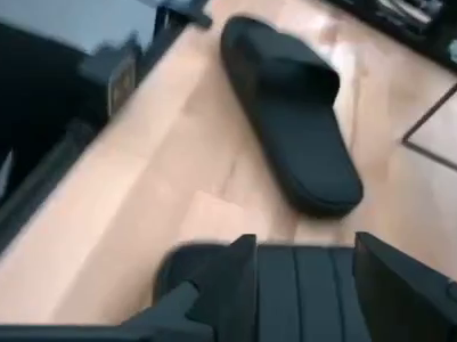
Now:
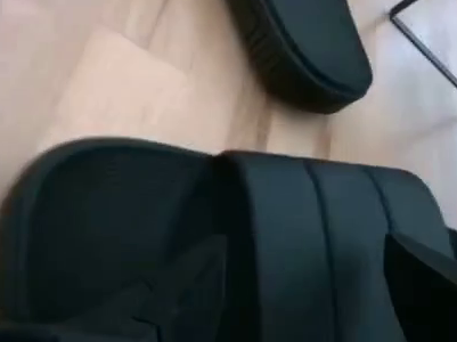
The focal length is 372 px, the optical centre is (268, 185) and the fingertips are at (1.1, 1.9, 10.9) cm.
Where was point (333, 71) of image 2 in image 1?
[333, 194]
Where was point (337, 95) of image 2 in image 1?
[337, 208]
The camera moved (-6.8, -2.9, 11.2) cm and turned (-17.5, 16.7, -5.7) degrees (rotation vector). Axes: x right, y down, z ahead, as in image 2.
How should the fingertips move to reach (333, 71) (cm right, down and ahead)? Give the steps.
Same point in image 1: (333, 194)
Lens distortion: small
Without the rotation = (333, 194) rotated by (17.5, -16.7, 5.7) degrees = (228, 78)
Disparity in x = 228 - 333 = -105 px
Pixels from centre = 228 - 268 = -40 px
Depth = (focal length * move right - pixels from centre * move ahead) / disparity = (372 * (-6.8) - (-40) * 11.2) / (-105) = (-2529.6 - (-448)) / (-105) = -2081.6 / (-105) = 19.8 cm
Right of the camera = (x - centre x) * depth / focal length = (333 - 268) * 19.8 / 372 = 3.5 cm
Down from the camera = (y - centre y) * depth / focal length = (71 - 185) * 19.8 / 372 = -6.1 cm
Offset = (right, down, depth) - fingertips = (3.5, -6.1, 19.8) - (1.1, 1.9, 10.9) = (2.4, -8.0, 8.9) cm
Is that point where the fingertips would close? no
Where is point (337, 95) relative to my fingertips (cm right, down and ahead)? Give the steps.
Same point in image 1: (337, 208)
Lens distortion: small
Without the rotation = (337, 208) rotated by (17.5, -16.7, 5.7) degrees = (230, 94)
Disparity in x = 230 - 337 = -107 px
Pixels from centre = 230 - 268 = -38 px
Depth = (focal length * move right - pixels from centre * move ahead) / disparity = (372 * (-6.8) - (-38) * 11.2) / (-107) = (-2529.6 - (-425.6)) / (-107) = -2104 / (-107) = 19.7 cm
Right of the camera = (x - centre x) * depth / focal length = (337 - 268) * 19.7 / 372 = 3.7 cm
Down from the camera = (y - centre y) * depth / focal length = (95 - 185) * 19.7 / 372 = -4.8 cm
Offset = (right, down, depth) - fingertips = (3.7, -4.8, 19.7) - (1.1, 1.9, 10.9) = (2.6, -6.7, 8.8) cm
Is that point where the fingertips would close? no
